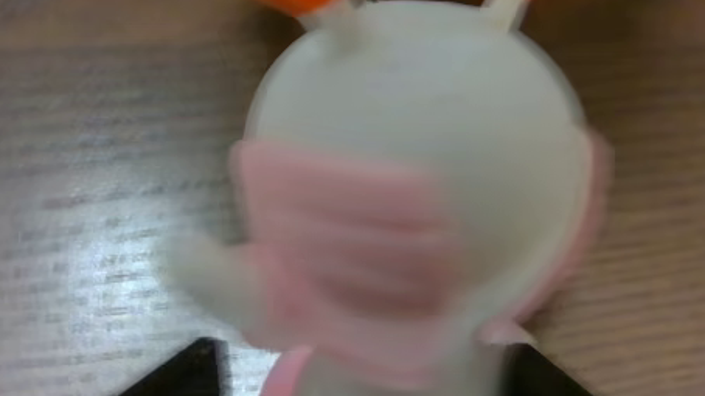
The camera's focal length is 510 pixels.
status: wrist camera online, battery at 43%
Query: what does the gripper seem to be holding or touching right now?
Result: it looks like the dark tips at the bottom are on either side of a blurry white and pink object, but it's too blurred to tell if they're touching it.
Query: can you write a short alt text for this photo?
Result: a blurry close-up from a gripper camera of a pale, rounded object over a brown wood-look surface.
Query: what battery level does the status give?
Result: 43%
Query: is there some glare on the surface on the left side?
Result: yes, there's a bright shiny patch on the left.
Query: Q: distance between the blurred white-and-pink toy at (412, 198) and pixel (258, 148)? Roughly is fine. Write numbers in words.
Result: Three centimetres.
